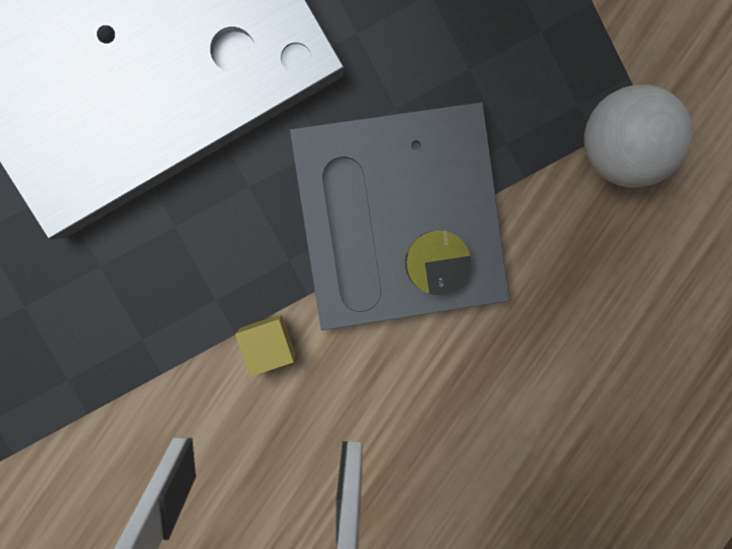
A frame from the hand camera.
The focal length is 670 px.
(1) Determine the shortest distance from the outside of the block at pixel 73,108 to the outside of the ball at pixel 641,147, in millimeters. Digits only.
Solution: 141
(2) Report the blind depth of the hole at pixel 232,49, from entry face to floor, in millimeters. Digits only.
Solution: 9
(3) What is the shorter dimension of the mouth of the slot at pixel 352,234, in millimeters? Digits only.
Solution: 24
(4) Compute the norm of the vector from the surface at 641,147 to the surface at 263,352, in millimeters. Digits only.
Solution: 231
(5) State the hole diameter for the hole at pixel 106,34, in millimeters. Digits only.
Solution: 10
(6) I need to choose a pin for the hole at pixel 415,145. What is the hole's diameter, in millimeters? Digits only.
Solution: 6
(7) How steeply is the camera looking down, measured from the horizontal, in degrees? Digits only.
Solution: 85
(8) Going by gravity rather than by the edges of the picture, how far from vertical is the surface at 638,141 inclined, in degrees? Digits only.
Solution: 65
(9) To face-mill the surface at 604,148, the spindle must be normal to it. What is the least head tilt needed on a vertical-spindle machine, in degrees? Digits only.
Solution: 65
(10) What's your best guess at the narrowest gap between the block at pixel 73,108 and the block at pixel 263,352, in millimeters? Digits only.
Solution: 97
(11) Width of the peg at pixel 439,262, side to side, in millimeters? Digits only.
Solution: 37
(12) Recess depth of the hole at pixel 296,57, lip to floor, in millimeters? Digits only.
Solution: 4
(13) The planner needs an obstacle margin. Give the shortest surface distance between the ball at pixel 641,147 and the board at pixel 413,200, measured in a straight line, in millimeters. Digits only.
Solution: 54
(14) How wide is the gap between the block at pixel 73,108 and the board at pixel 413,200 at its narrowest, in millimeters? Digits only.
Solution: 12
